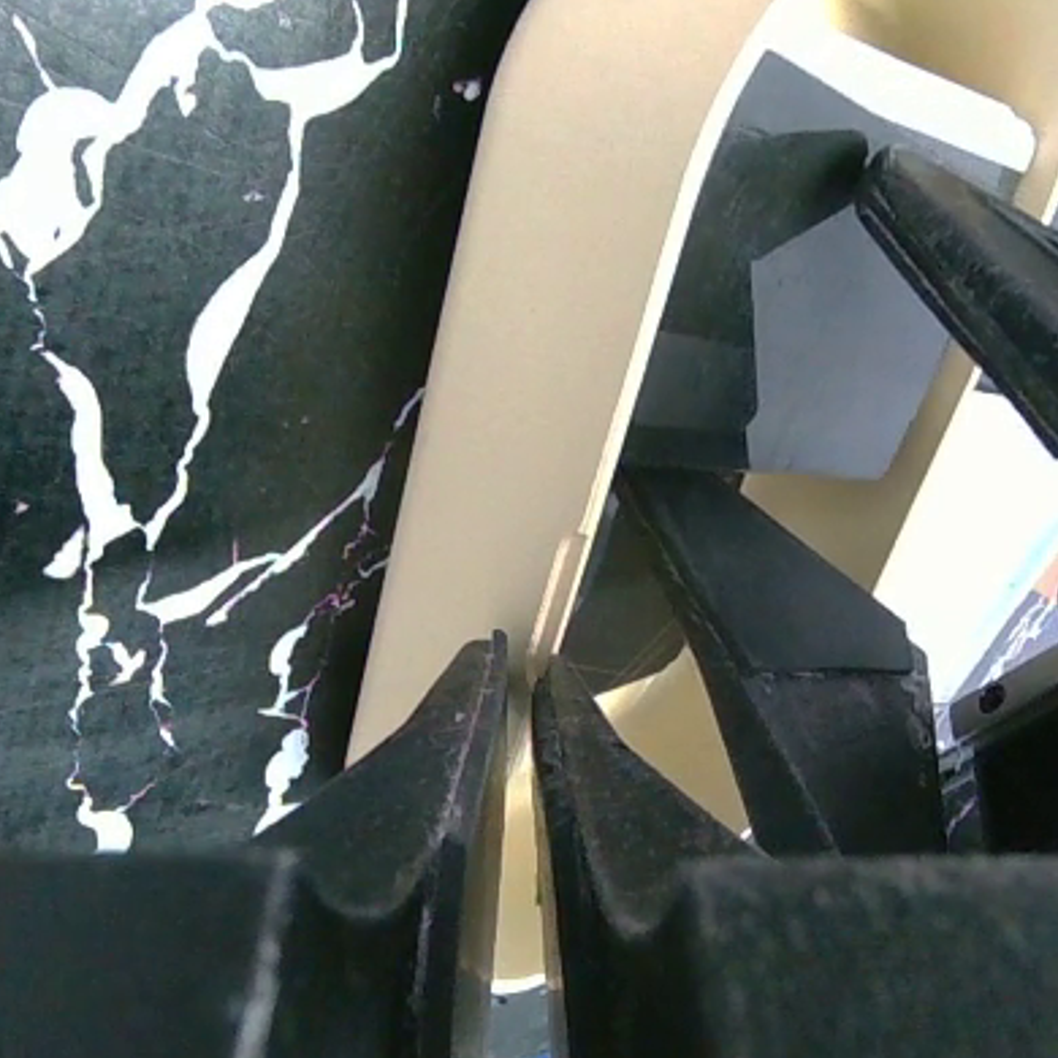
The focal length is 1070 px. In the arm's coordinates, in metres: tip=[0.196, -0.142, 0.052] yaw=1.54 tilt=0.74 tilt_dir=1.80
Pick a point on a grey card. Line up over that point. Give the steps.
Grey card: pixel (847, 356)
Going straight down, the gripper lands at: (430, 588)
Error right in the picture ≈ 0.076 m
Error up in the picture ≈ 0.017 m
Picture right, in the arm's axes = (cos(yaw), sin(yaw)) = (cos(1.54), sin(1.54)) = (0.031, 1.000)
Picture up, in the arm's axes = (-sin(yaw), cos(yaw)) = (-1.000, 0.031)
Move = error right × picture right + error up × picture up = 0.076 × (0.031, 1.000) + 0.017 × (-1.000, 0.031) = (-0.015, 0.077) m
New position = tip + move = (0.196, -0.142) + (-0.015, 0.077) = (0.181, -0.065) m
Distance to move = √((-0.015)² + 0.077²) = 0.078 m
Lined up before the move (within 0.02 m)? 0.078 ≥ 0.02, so no
